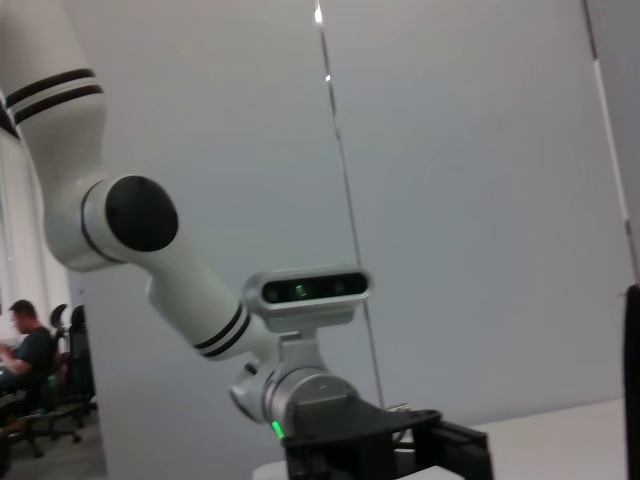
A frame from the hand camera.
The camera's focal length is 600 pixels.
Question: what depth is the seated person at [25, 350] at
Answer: Approx. 403.3cm

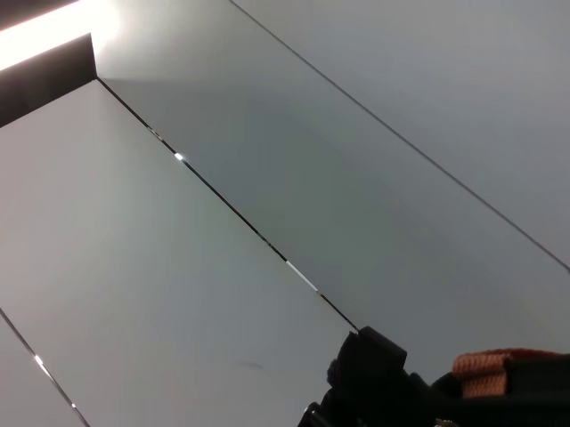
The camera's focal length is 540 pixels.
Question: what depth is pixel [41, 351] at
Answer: Approx. 82.3cm

